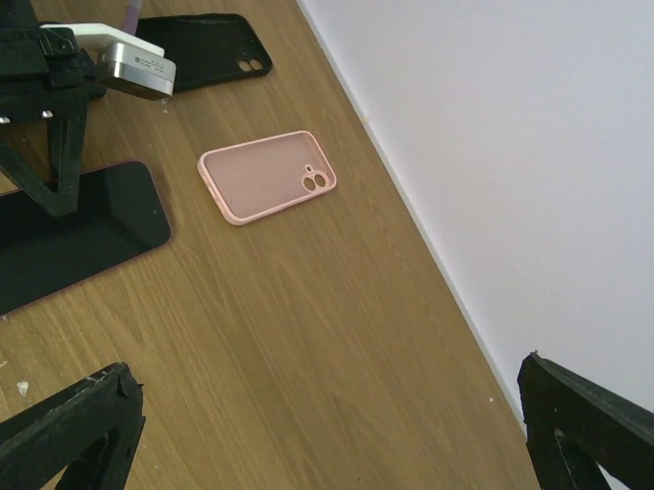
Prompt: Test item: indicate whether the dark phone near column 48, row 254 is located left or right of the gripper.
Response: left

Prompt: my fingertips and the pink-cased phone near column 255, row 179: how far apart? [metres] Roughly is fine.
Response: about 0.33 m

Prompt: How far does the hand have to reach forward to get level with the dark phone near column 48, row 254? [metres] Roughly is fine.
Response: about 0.17 m

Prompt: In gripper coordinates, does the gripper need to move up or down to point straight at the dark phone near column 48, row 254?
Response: down

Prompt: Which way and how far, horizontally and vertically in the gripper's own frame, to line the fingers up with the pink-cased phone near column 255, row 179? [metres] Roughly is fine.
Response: left by 0.07 m, then down by 0.05 m

